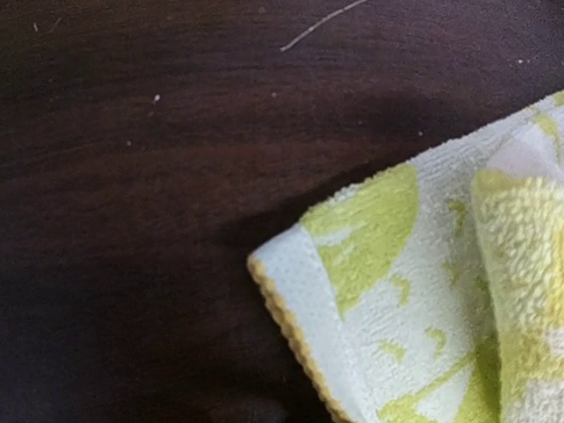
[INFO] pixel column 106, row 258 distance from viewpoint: 8.9 cm
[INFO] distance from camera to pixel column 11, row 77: 8.6 cm
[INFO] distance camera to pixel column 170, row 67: 9.8 cm
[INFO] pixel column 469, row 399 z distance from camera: 10.4 cm
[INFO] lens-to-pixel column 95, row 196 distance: 9.0 cm
